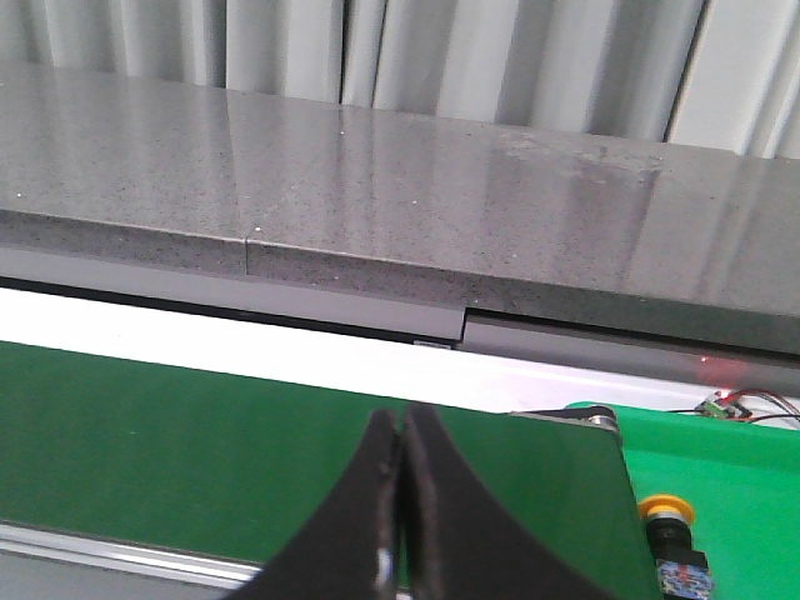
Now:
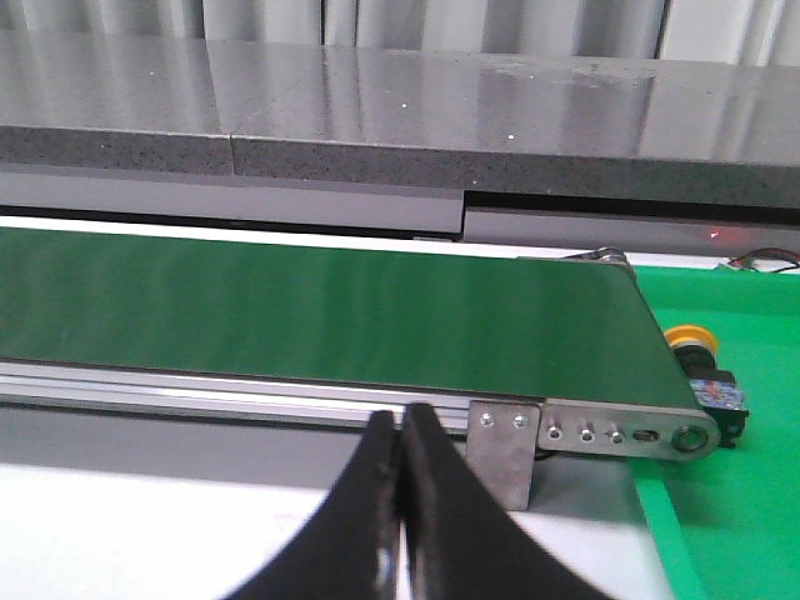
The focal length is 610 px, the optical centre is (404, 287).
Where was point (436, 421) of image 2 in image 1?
on the gripper
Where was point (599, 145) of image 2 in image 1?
[598, 272]
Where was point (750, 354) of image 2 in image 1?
[727, 514]
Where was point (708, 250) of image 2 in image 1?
[698, 378]
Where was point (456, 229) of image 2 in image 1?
[456, 336]
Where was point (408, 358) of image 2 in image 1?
hidden
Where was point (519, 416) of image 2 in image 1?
out of view
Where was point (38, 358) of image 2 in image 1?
[53, 525]
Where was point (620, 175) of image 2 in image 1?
[616, 307]
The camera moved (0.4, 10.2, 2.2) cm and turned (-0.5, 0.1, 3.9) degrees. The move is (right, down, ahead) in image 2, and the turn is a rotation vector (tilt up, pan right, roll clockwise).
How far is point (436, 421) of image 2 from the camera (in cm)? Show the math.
Same point in image 1: it moves with the camera, so can't triangulate
Estimated depth ≈ 10.3 cm
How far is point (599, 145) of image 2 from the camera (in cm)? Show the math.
Same point in image 1: (598, 272)
Lens distortion: small
With the camera's turn undone = (598, 272) rotated by (0.5, -0.1, -3.9) degrees = (595, 254)
Shift in y = 254 - 145 = 109 px
Pixels from centre = 254 - 287 = -33 px
Depth = (focal length · move down - pixels from centre · move ahead) / shift = (610 · 10.2 - (-33) · 2.2) / 109 = (6222 - (-72.6)) / 109 = 6294.6 / 109 = 57.7 cm
